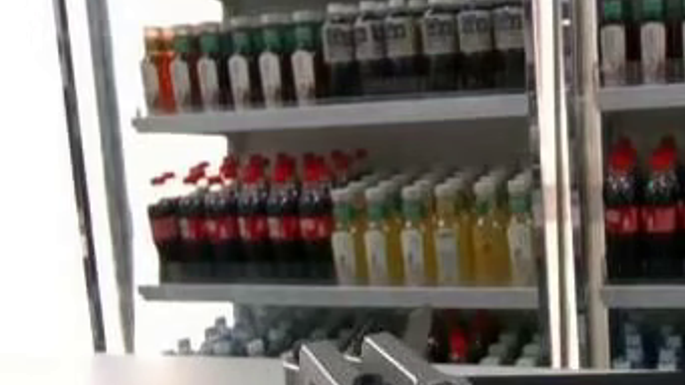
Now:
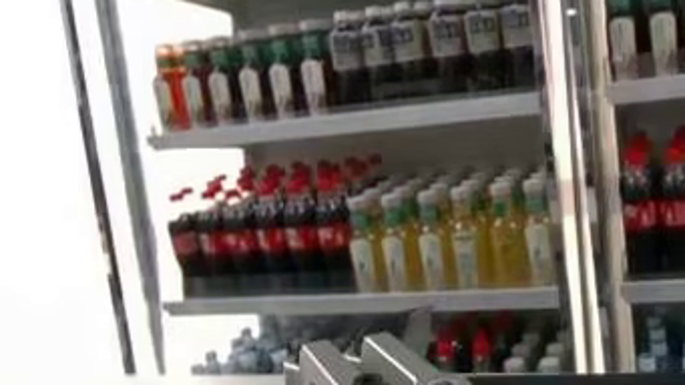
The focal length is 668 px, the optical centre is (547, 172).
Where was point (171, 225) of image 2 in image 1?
[151, 209]
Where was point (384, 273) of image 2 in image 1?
[365, 267]
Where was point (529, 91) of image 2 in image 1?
[518, 92]
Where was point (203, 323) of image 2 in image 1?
[178, 310]
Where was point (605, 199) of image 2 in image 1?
[588, 205]
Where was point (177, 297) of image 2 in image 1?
[153, 282]
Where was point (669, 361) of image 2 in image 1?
[644, 366]
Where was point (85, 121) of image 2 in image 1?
[69, 101]
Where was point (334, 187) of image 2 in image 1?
[318, 179]
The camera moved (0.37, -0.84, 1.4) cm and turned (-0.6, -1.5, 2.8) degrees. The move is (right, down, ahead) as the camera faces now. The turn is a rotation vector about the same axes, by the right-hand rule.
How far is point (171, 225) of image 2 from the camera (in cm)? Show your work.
Match in image 1: (151, 209)
Lens distortion: small
Corrected for the turn = (151, 209) rotated by (0.6, 1.5, -2.8) degrees = (177, 220)
Shift in x = 177 - 171 = 6 px, too small to triangulate
Depth ~ 141.4 cm
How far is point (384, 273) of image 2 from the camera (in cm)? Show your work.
Match in image 1: (365, 267)
Lens distortion: small
Corrected for the turn = (365, 267) rotated by (0.6, 1.5, -2.8) degrees = (389, 268)
Shift in x = 389 - 384 = 5 px, too small to triangulate
Depth ~ 132.2 cm
